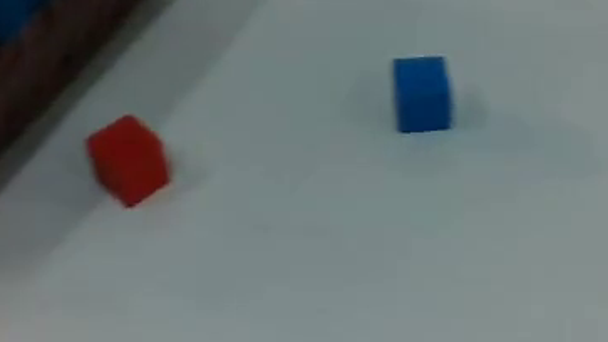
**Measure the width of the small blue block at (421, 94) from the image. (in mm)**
The small blue block at (421, 94) measures 31 mm across.

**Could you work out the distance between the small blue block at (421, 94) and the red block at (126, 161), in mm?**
Taking depth into account, the small blue block at (421, 94) and the red block at (126, 161) are 154 mm apart.

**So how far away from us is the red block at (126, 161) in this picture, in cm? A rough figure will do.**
Relative to the camera, the red block at (126, 161) sits at a depth of 50 cm.

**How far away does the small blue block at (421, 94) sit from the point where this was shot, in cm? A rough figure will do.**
The small blue block at (421, 94) has a depth from the camera of 53 cm.

